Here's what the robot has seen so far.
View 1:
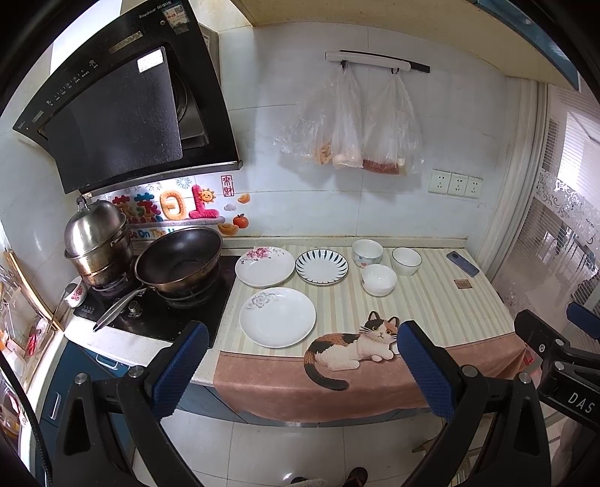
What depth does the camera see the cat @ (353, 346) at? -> 21.3 in.
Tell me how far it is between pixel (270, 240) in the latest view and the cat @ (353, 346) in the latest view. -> 20.1 in.
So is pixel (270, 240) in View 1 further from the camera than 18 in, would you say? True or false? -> True.
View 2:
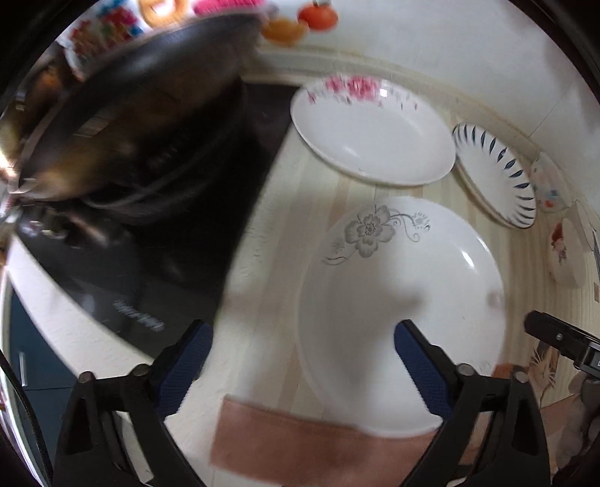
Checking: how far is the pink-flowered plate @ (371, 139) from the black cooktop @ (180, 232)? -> 9.4 in.
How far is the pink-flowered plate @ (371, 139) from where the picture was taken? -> 9.6 in.
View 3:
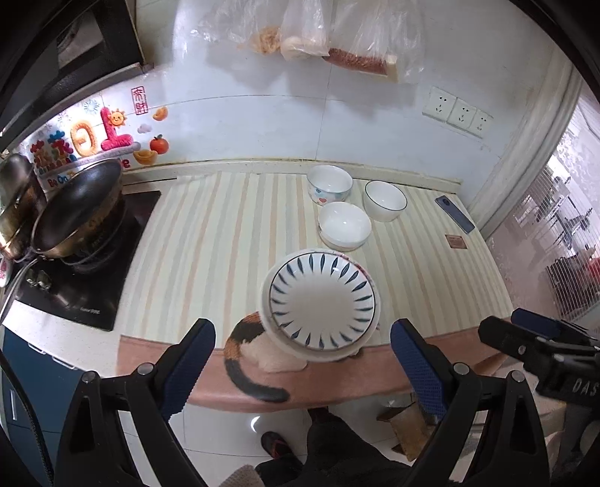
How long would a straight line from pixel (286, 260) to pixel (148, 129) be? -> 20.0 in.
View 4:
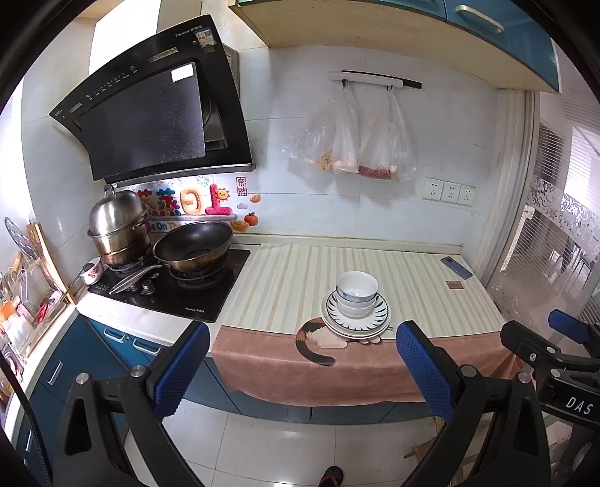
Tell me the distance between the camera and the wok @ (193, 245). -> 32.5 in.
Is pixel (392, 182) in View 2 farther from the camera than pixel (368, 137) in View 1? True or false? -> False.
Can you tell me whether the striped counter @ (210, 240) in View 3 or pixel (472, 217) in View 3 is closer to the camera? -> The striped counter @ (210, 240) in View 3.
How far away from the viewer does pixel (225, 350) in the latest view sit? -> 21.2 in.
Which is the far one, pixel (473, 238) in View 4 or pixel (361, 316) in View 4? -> Pixel (473, 238) in View 4.
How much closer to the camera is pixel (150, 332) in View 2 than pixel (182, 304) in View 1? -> 18.2 in.
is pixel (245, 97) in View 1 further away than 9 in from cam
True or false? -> True.
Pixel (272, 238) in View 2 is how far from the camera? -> 8.0 in.
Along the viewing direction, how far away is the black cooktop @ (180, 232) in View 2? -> 7.9 in.
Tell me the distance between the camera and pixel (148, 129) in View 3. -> 17.4 in.
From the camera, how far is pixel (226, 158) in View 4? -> 28.3 in.
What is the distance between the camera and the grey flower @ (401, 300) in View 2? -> 7.3 in.
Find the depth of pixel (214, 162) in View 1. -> 24.1 in.
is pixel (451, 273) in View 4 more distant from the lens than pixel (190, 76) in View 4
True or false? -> True.
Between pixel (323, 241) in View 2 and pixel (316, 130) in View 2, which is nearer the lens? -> Pixel (323, 241) in View 2.
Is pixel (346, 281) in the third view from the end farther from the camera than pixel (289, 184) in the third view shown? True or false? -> False.
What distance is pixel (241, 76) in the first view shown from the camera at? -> 20.4 in.
